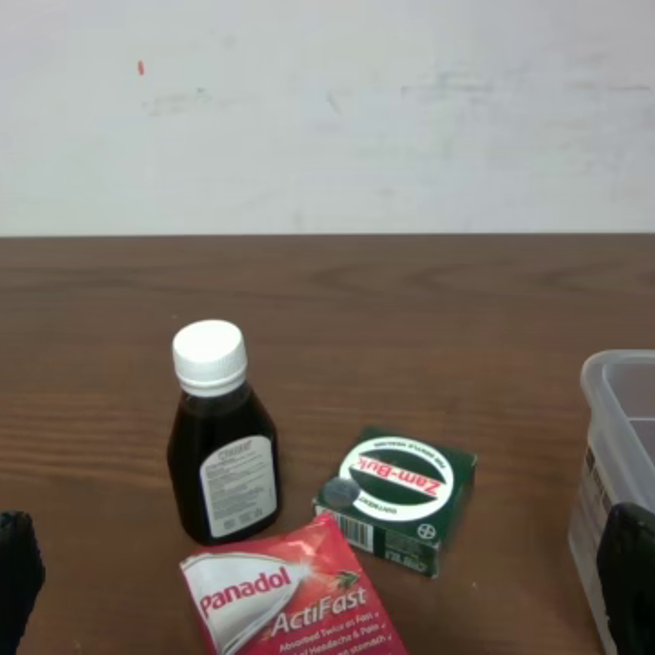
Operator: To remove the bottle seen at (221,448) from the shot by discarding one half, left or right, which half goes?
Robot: left
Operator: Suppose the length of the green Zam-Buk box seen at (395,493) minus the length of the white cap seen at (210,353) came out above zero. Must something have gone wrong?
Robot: no
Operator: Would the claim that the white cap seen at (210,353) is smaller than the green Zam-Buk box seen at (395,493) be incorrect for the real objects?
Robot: no
